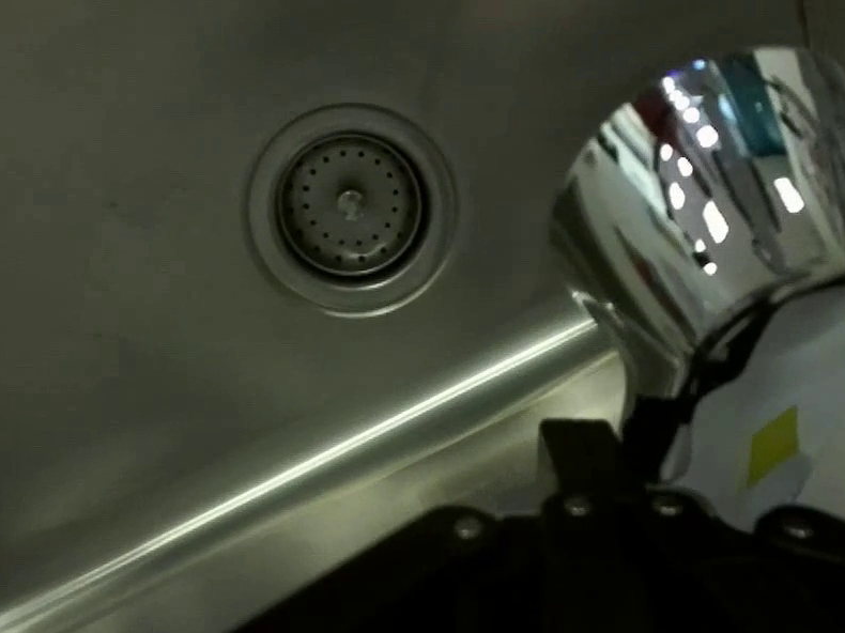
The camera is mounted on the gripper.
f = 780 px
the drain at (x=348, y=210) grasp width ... 0.076 m.
